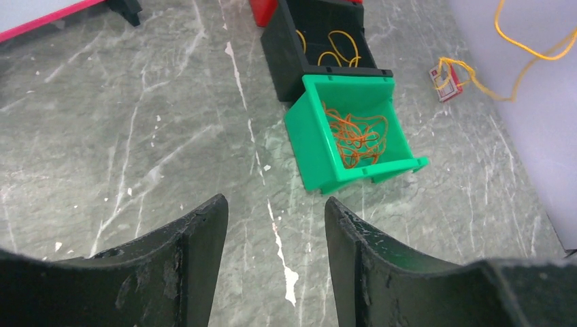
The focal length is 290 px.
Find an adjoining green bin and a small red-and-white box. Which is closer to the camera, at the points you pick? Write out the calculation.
Adjoining green bin: at (359, 95), depth: about 37.7 cm
Small red-and-white box: at (451, 90), depth: about 53.7 cm
Compare the depths: 37.7 < 53.7
Closer to the camera: adjoining green bin
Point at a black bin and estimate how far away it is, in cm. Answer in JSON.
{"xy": [317, 17], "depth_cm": 39.6}
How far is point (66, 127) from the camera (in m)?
0.267
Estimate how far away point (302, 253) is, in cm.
32.8
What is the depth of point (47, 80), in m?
0.273
